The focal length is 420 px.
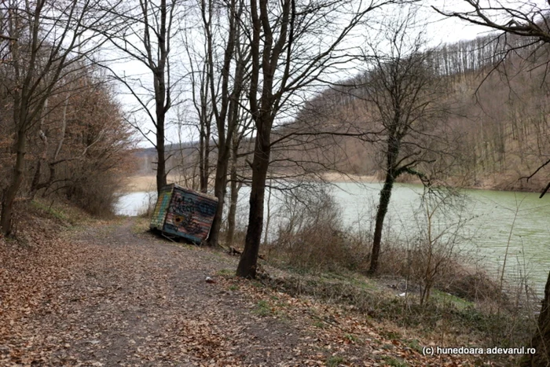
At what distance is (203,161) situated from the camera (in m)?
20.4

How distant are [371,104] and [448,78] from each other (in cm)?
448

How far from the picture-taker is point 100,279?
356 inches

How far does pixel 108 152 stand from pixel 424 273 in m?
22.9

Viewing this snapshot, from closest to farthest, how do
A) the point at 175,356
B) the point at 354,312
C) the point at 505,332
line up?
the point at 175,356 → the point at 505,332 → the point at 354,312

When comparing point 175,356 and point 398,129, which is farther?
point 398,129

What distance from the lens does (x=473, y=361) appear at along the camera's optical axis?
541 centimetres

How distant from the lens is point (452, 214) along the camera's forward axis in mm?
19125

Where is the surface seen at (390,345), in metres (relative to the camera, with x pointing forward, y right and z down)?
(5.42, 1.48, 2.07)

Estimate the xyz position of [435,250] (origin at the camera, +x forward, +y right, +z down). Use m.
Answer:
(10.48, 3.96, 1.65)

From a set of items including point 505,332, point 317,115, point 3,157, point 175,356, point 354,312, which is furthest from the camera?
point 3,157

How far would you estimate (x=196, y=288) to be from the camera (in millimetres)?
8648

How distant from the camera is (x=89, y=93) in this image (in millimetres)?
22516

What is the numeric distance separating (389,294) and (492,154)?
765cm

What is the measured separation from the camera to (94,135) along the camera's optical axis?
27.0m

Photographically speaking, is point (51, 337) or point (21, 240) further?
point (21, 240)

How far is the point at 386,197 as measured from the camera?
49.8ft

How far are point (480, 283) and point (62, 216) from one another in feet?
56.1

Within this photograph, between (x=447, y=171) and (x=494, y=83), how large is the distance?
6521mm

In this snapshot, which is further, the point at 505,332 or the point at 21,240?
the point at 21,240

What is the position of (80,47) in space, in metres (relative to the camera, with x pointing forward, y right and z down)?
(12.56, -5.75, -4.02)

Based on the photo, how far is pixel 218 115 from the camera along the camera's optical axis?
18438 mm

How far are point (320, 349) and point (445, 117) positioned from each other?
11.2 meters
